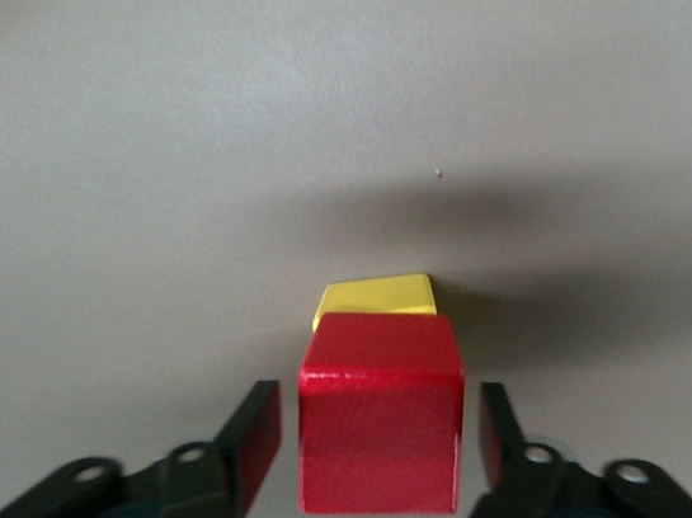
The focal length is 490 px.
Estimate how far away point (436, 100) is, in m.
0.227
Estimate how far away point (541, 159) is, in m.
0.234
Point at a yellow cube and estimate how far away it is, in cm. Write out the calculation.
Position in the image: (377, 296)
Edge pixels: (316, 308), (432, 291)
Span in pixels = sqrt((432 - 316)**2 + (308 - 291)**2) = 117 px
Real span ~ 5.1 cm
Distance = focal length * real span / span in pixels = 490 * 5.1 / 117 = 21.4 cm
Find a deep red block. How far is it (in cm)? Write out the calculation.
Position in the image: (382, 429)
Edge pixels: (300, 413), (461, 413)
Span in pixels = 461 - 300 = 161 px
Real span ~ 4.8 cm
Distance = focal length * real span / span in pixels = 490 * 4.8 / 161 = 14.6 cm
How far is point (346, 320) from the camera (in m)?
0.180
